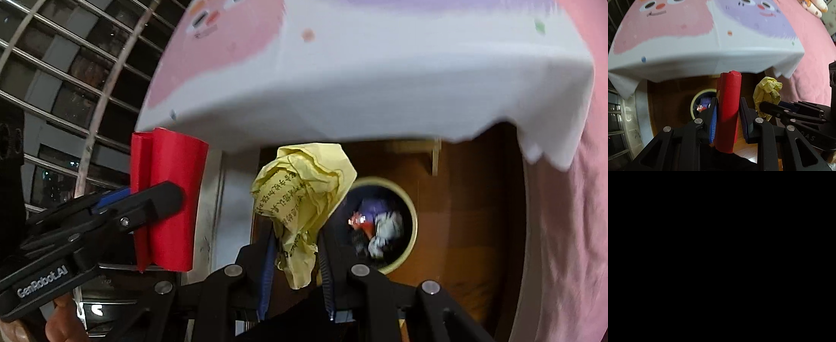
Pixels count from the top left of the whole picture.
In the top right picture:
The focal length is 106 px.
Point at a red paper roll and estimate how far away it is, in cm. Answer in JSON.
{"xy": [729, 108], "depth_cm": 9.5}
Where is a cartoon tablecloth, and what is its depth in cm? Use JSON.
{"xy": [716, 38], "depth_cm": 24.1}
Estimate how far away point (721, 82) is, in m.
0.101
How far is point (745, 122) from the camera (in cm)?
7.4
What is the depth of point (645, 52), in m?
0.188
